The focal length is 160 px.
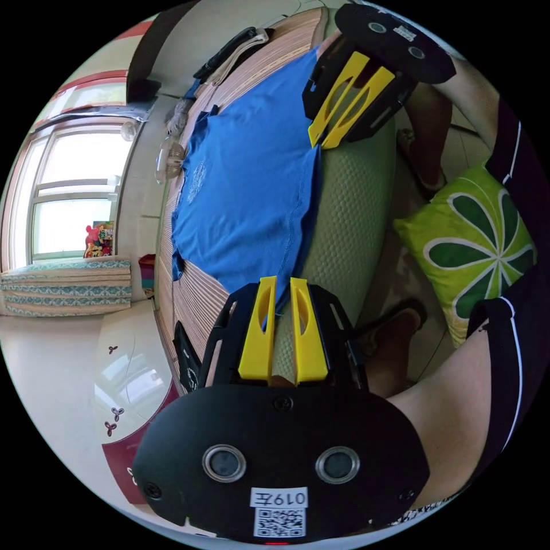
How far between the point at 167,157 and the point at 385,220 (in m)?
1.722

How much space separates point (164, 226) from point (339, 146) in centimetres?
211.8

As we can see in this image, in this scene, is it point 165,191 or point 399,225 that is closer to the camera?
point 399,225

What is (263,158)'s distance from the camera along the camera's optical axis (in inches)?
12.86

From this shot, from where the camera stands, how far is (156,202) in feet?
6.724

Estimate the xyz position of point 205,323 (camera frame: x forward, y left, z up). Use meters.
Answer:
(0.602, 0.292, -0.177)

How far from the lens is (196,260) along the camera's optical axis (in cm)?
58.7

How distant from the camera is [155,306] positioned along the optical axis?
2.315 meters

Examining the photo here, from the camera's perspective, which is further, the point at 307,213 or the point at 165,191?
the point at 165,191

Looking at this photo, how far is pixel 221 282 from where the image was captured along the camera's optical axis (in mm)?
462

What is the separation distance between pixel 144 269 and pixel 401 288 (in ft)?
11.338

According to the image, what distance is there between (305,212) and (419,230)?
9.82 inches

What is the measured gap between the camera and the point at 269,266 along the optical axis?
13.11 inches

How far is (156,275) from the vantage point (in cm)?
224.3

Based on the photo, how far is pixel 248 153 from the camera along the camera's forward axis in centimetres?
36.1

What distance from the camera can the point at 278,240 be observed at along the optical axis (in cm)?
31.5

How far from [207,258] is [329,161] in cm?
45.8

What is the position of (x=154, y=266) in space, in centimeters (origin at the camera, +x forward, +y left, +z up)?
(241.4, 224.3, 24.4)

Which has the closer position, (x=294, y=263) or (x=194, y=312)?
(x=294, y=263)

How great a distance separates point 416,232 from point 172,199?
180.0 cm

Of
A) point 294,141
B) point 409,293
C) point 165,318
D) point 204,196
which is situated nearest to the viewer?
point 294,141

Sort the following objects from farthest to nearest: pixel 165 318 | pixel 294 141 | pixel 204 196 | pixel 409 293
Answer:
pixel 165 318, pixel 409 293, pixel 204 196, pixel 294 141

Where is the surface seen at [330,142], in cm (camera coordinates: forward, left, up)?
(21.0, -9.1, 23.8)
